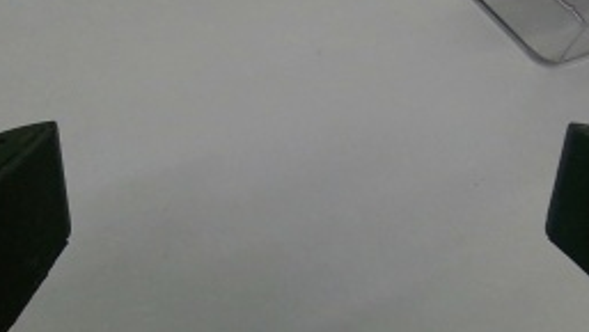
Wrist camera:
What's the depth to the spot at pixel (324, 33)? 215 mm
i need the depth for the spot at pixel (108, 21) 203 mm
The spot at pixel (90, 37) or the spot at pixel (452, 326), farther from camera? The spot at pixel (90, 37)
From where this photo was taken, how far away is the spot at pixel (104, 131)? 174 mm
Give me the depth of the spot at pixel (177, 239). 157 mm
How far is the spot at pixel (205, 328) located from the spot at pixel (108, 21)? 133 mm
I want to know how far the spot at pixel (205, 328) is from the camera. 144 mm
How far is the spot at pixel (177, 239) away from the spot at pixel (452, 326)? 88 mm
